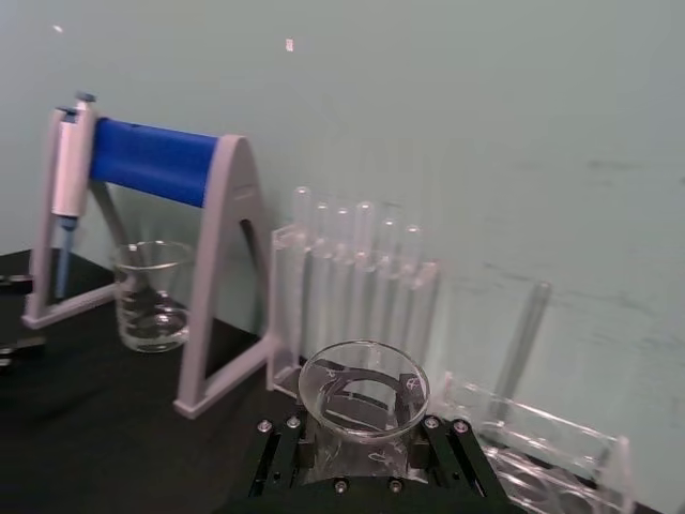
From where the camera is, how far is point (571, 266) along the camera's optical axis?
34.7 cm

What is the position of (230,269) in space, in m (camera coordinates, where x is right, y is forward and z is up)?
(-0.147, 0.567, -0.016)

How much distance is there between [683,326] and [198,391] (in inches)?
16.72

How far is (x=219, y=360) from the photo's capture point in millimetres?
515

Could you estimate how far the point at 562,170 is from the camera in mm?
330

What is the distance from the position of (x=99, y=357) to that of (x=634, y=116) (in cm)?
57.7

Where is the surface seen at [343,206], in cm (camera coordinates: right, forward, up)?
(0.3, 44.6, 5.4)

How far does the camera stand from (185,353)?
16.42 inches

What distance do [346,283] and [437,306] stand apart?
99mm

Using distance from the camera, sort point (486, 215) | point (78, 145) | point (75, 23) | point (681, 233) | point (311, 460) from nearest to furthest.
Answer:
point (311, 460) → point (681, 233) → point (486, 215) → point (78, 145) → point (75, 23)

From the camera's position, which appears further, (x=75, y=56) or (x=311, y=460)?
(x=75, y=56)

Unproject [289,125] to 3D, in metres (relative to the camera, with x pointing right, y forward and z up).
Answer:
(-0.054, 0.451, 0.141)

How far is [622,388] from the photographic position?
354 millimetres

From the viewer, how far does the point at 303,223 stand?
16.15 inches

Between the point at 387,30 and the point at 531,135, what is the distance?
0.508 ft

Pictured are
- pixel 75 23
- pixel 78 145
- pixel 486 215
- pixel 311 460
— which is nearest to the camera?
pixel 311 460

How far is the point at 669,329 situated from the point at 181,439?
1.407ft

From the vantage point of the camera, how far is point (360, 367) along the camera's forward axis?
0.16 metres

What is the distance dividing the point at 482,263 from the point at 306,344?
237mm

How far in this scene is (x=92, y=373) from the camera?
469 millimetres

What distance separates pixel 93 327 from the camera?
0.55m

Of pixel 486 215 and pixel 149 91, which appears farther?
pixel 149 91

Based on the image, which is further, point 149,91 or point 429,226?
point 149,91
